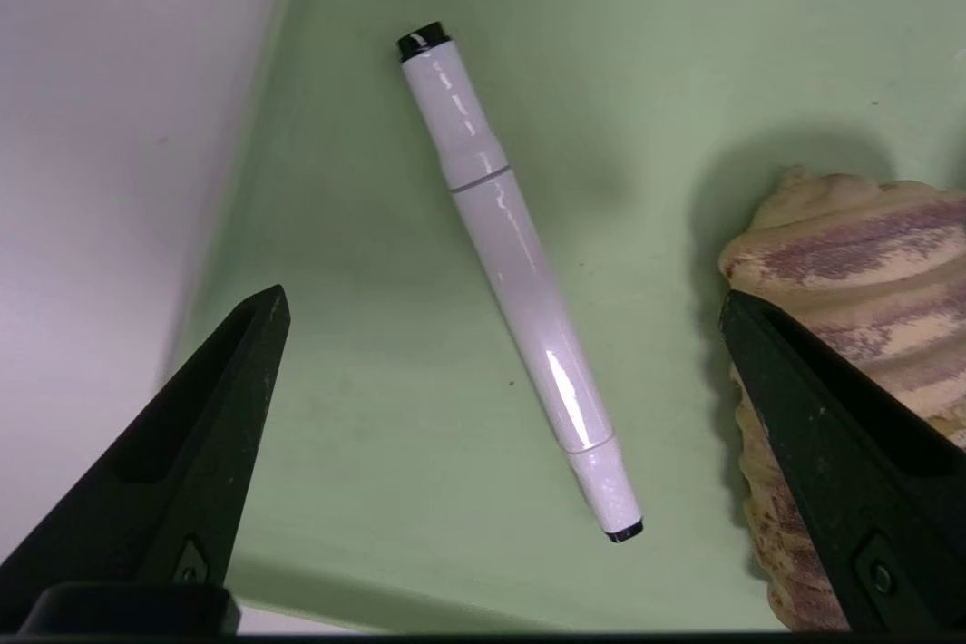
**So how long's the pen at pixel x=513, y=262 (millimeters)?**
152 millimeters.

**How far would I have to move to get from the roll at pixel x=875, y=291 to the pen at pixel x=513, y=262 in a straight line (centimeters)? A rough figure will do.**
8 centimeters.

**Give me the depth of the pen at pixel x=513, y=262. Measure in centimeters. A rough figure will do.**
15 centimeters.

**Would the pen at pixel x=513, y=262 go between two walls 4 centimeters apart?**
Yes.

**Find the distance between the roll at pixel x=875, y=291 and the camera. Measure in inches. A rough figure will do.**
5 inches.

